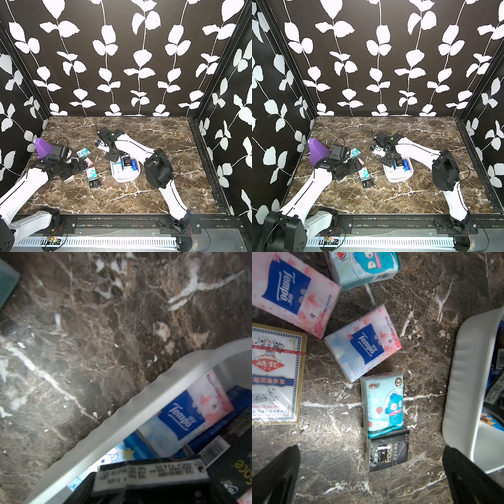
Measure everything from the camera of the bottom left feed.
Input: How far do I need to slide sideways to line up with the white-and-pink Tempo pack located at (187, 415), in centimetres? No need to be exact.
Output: right 3
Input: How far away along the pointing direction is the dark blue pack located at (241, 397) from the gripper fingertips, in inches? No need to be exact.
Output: 2
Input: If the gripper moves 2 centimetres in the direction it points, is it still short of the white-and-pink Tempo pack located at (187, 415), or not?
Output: yep
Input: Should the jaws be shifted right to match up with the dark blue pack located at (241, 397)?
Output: yep
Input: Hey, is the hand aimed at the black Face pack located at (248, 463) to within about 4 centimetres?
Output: nope
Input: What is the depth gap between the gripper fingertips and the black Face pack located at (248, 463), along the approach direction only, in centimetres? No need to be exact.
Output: 2
